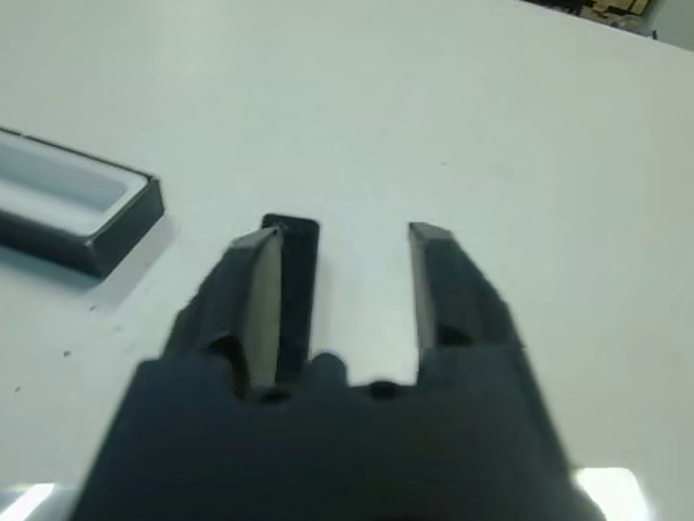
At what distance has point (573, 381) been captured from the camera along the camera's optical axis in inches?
7.42

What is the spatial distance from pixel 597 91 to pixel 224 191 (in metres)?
0.354

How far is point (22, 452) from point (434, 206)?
0.690ft

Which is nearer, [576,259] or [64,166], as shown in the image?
[64,166]

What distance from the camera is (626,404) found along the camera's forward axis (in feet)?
0.609

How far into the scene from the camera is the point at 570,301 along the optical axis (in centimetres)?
21.9

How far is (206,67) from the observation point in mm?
312

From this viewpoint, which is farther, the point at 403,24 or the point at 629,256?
the point at 403,24

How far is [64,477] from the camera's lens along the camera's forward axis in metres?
0.133

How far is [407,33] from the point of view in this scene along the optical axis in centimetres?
41.1

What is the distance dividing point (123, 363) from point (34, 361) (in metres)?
0.030

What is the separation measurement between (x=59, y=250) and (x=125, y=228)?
2.5cm

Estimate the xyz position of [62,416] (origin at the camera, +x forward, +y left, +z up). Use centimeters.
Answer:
(14.4, 9.4, -5.2)

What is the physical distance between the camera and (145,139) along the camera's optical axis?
0.246 meters

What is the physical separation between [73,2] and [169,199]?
25.7 centimetres

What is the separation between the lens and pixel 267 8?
1.306 ft

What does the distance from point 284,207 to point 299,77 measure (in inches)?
5.67

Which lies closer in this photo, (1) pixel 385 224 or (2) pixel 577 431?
(2) pixel 577 431

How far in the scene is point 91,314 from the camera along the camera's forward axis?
170 mm

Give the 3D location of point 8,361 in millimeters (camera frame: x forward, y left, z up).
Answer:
(152, 119, -36)

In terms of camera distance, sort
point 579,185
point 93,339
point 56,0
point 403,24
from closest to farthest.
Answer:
point 93,339
point 579,185
point 56,0
point 403,24

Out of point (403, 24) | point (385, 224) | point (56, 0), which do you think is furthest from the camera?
point (403, 24)

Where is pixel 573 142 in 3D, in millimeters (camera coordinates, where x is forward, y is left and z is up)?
(326, -167, 87)
